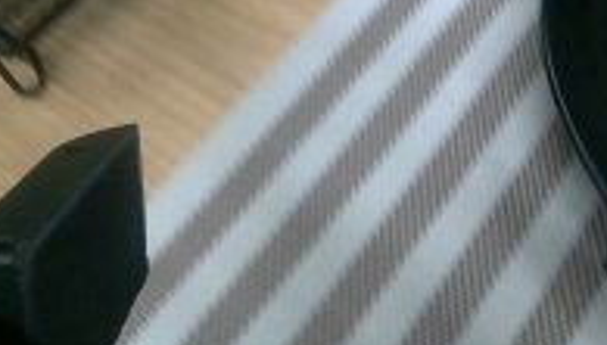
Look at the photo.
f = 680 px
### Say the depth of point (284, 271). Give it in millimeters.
About 185 millimeters

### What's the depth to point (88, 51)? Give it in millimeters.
About 230 millimeters

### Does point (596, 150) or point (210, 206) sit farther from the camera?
Point (210, 206)

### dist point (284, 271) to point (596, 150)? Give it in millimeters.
About 86 millimeters

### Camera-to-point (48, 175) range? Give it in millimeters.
About 83 millimeters

